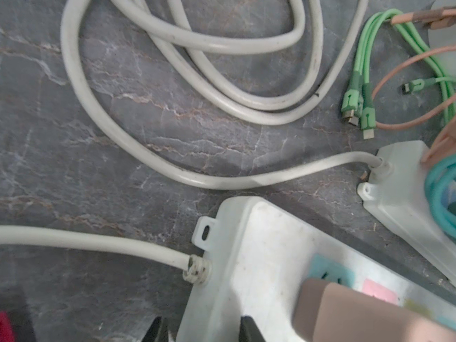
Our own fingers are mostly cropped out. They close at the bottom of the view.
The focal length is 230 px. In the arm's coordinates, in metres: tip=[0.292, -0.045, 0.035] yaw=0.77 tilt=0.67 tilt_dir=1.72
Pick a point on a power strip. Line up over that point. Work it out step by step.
Power strip: pixel (256, 250)
Spot straight below the gripper: (199, 331)
Error right in the picture ~ 0.024 m
Error up in the picture ~ 0.029 m
Picture right, in the arm's axes = (cos(yaw), sin(yaw)) = (cos(0.77), sin(0.77)) = (0.718, 0.696)
Picture up, in the arm's axes = (-sin(yaw), cos(yaw)) = (-0.696, 0.718)
Move = error right * picture right + error up * picture up = 0.024 * (0.718, 0.696) + 0.029 * (-0.696, 0.718) = (-0.003, 0.038) m
New position = tip + move = (0.292, -0.045) + (-0.003, 0.038) = (0.289, -0.007) m
Distance to move = sqrt((-0.003)**2 + 0.038**2) = 0.038 m
Lined up before the move (within 0.02 m)? 0.038 >= 0.02, so no
